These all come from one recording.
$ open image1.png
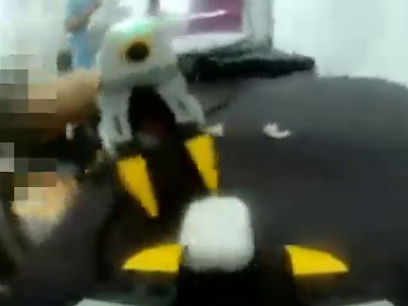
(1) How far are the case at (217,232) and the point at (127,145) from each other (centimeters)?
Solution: 11.3 centimeters
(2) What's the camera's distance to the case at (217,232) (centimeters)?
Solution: 12.9 centimeters
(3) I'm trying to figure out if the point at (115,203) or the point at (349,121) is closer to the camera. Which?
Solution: the point at (115,203)
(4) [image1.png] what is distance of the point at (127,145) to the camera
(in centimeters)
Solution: 20.3 centimeters
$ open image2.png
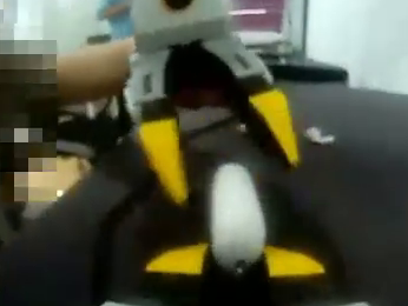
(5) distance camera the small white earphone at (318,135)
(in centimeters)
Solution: 26.6 centimeters
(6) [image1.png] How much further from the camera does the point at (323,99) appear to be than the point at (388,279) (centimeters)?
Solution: 34.7 centimeters
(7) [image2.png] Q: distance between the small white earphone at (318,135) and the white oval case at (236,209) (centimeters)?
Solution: 20.5 centimeters
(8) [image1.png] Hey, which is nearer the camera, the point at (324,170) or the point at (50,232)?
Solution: the point at (50,232)
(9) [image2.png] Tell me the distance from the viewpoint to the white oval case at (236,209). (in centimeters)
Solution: 10.4 centimeters
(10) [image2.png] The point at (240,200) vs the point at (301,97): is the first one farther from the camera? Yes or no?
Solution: no
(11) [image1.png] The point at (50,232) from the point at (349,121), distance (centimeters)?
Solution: 39.6 centimeters
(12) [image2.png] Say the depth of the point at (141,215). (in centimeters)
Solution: 15.8 centimeters
